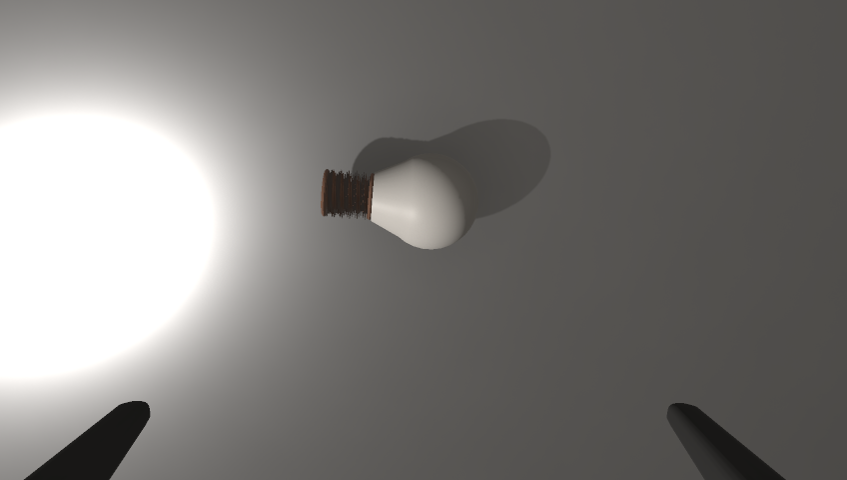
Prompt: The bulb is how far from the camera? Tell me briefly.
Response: The depth is 28.4 centimetres.

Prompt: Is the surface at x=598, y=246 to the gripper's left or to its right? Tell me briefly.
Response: Right for the surface at x=598, y=246.

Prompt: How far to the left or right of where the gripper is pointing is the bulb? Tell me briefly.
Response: Roughly 0.2 centimetres to the left.

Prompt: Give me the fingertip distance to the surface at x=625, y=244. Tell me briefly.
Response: 27.0 centimetres in a straight line.

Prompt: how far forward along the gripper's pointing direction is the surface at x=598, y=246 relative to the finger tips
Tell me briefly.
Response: Approx. 23.3 centimetres.

